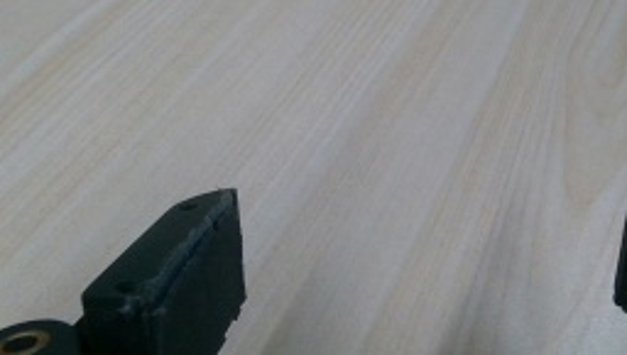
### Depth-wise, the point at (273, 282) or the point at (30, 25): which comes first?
the point at (273, 282)

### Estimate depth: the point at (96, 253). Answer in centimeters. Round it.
14 centimetres

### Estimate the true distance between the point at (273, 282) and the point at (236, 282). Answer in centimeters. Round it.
4 centimetres

